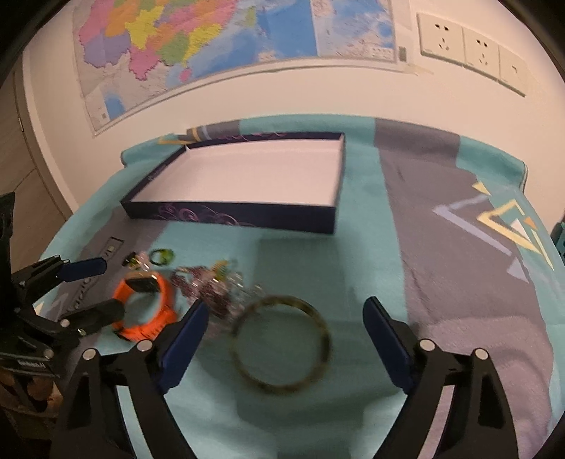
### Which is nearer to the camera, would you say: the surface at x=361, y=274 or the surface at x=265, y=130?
The surface at x=361, y=274.

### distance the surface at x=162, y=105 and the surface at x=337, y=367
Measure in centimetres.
58.8 centimeters.

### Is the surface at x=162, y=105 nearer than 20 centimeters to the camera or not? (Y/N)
N.

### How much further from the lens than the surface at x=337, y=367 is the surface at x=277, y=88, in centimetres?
20.9 centimeters.

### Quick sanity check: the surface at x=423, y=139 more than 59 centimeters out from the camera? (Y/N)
N.

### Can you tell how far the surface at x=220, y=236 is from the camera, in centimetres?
20.9 centimeters.

